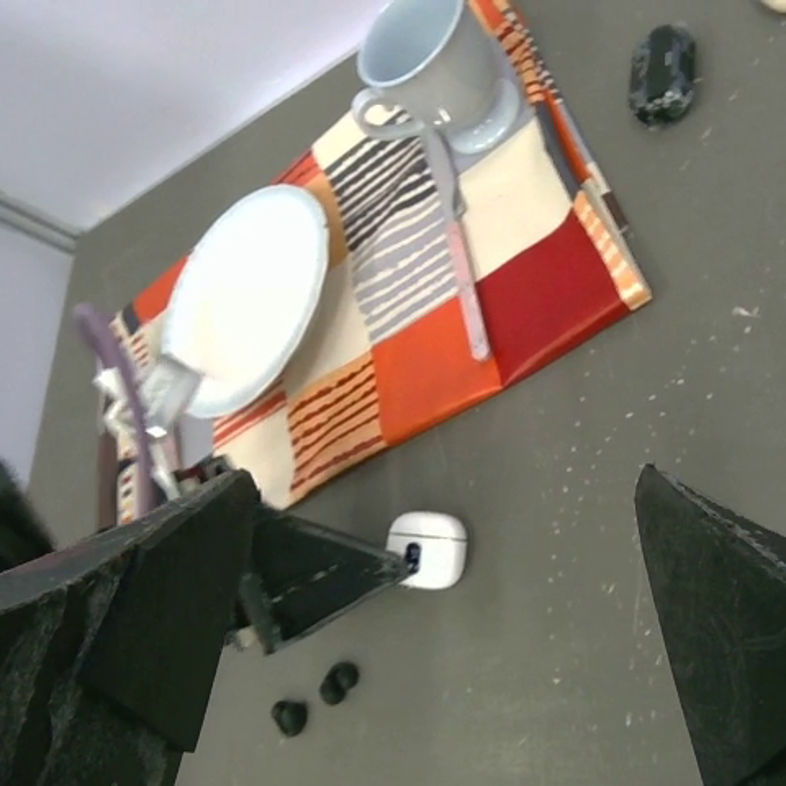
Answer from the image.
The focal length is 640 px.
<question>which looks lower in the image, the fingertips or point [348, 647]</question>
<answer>point [348, 647]</answer>
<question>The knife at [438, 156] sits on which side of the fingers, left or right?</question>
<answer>left</answer>
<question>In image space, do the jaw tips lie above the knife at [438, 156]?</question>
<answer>no</answer>
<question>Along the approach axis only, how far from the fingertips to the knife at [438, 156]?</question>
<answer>39.1cm</answer>
